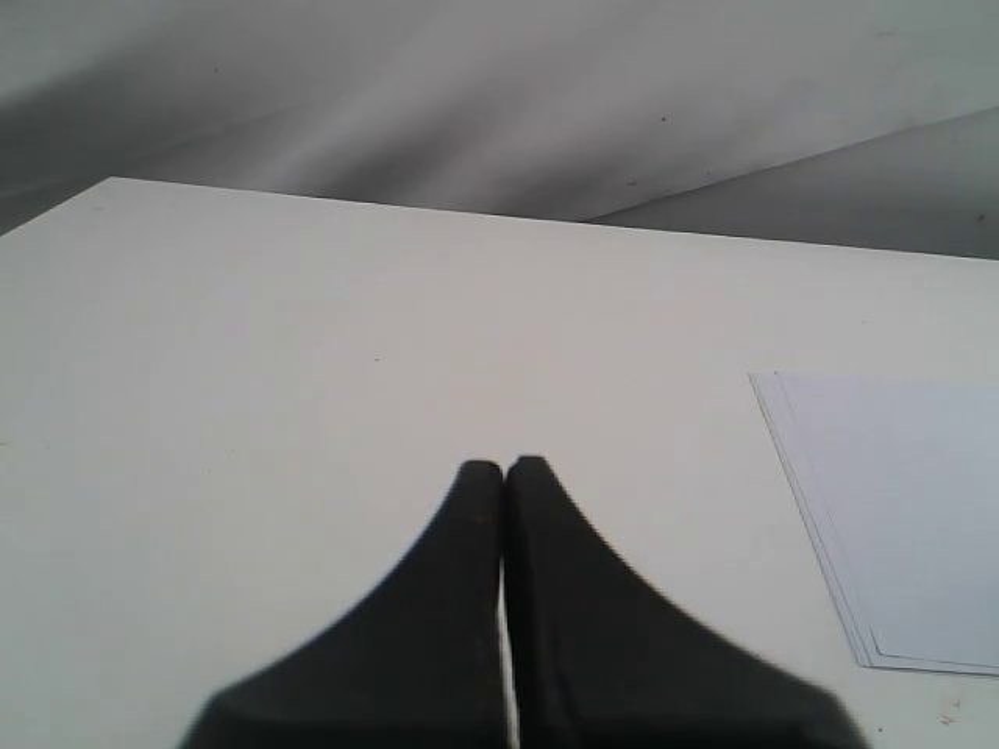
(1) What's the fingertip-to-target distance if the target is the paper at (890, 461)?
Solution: That's about 37.3 centimeters.
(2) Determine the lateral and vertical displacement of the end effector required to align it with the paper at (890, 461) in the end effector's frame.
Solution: It's 21.3 centimeters right and 13.9 centimeters down.
